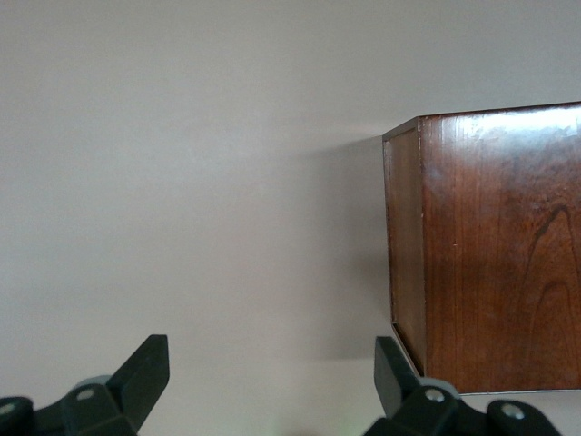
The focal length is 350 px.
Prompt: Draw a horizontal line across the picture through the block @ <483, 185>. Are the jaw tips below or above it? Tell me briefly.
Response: In the picture, the jaw tips are below the block @ <483, 185>.

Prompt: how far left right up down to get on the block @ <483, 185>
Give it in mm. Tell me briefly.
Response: Roughly 228 millimetres to the right and 83 millimetres up.

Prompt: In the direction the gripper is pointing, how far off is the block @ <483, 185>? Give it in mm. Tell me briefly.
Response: Looks like 246 millimetres.

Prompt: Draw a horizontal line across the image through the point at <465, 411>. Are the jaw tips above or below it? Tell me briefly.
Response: The jaw tips appear above the point at <465, 411> in the image.

